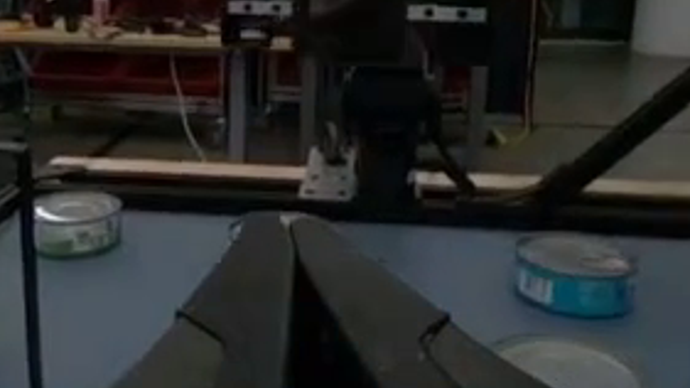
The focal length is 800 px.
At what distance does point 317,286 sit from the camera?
0.282ft

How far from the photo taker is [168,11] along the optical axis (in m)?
3.20

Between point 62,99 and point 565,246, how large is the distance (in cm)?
344.2

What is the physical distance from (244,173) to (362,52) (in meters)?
0.39

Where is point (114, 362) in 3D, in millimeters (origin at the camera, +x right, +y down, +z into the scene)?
(-148, 108, 503)

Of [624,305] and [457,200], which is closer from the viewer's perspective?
[624,305]

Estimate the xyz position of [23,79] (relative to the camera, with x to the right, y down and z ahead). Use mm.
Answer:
(-1558, -548, 3651)

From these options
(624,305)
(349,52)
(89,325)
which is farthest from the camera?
(624,305)

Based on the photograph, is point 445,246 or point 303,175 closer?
point 445,246

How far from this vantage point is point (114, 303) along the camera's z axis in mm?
579

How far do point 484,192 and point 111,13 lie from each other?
8.813ft

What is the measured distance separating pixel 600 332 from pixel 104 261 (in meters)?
0.38

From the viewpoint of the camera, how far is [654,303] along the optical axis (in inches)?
25.05

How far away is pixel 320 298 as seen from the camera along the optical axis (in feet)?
0.28

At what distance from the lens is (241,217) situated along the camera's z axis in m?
0.72

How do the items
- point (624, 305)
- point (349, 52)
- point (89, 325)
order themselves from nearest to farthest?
point (349, 52)
point (89, 325)
point (624, 305)

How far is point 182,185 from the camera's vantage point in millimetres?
830

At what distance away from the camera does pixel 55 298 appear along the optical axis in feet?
1.91

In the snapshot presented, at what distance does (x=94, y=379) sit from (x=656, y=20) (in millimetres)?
5063

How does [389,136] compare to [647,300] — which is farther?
[389,136]

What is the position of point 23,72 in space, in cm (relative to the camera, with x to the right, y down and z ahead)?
(-155.4, -58.2, 363.9)

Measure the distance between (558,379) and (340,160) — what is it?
438mm

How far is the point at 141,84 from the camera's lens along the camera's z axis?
3631 millimetres
